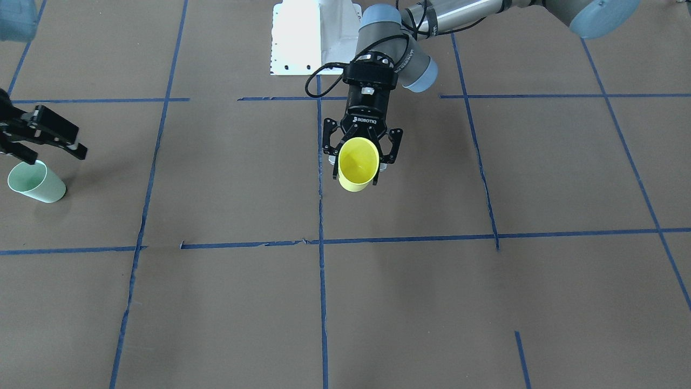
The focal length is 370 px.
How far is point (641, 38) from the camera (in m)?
1.143
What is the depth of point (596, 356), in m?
0.758
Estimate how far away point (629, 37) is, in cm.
114.0
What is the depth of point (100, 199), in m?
0.851
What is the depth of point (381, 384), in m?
0.722
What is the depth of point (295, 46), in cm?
105.0
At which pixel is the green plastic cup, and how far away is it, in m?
(42, 185), 0.786 m
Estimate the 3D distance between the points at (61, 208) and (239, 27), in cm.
66.3
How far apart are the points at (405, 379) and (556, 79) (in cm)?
90.7
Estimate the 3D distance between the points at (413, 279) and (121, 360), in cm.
60.6
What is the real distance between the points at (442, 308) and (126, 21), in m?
1.154
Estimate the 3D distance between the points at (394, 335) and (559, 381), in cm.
33.5
